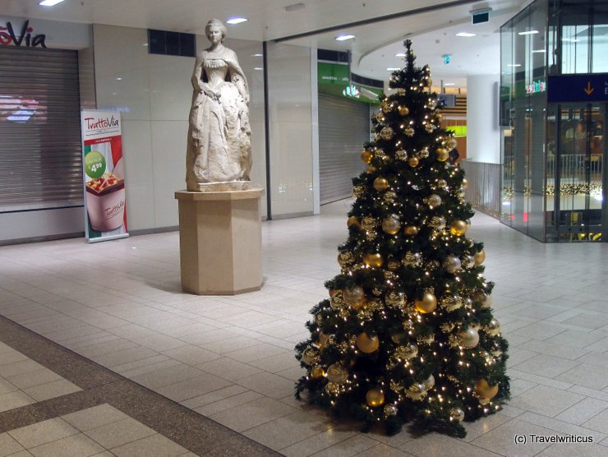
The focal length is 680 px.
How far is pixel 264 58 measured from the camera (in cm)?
1464

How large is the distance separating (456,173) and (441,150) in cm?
18

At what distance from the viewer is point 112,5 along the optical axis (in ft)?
34.7

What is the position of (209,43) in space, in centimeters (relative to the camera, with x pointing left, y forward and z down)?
(187, 1352, -366)

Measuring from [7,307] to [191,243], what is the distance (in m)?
2.00

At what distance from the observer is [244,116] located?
7484mm

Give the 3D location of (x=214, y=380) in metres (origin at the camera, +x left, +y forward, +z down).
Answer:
(0.61, 4.65, 1.04)

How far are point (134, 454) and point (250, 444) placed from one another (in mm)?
601

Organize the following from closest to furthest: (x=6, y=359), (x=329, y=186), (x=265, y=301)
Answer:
(x=6, y=359) → (x=265, y=301) → (x=329, y=186)

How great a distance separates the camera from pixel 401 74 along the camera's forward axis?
154 inches

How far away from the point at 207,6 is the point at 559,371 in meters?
8.33

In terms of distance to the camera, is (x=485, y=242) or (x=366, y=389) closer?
(x=366, y=389)

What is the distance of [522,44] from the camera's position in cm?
1175

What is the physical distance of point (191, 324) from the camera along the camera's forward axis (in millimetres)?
6227

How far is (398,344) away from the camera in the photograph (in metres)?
3.67

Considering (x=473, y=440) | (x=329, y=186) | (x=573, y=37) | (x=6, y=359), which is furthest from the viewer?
(x=329, y=186)

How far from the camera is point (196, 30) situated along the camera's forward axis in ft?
42.6

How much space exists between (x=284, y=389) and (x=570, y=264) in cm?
577

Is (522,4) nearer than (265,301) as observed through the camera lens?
No

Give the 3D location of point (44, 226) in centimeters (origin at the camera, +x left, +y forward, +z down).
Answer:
(467, 1234, -4)

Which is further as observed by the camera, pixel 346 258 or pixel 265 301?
pixel 265 301

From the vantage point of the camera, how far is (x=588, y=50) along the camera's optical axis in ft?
34.3

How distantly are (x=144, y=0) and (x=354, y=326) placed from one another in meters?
8.03
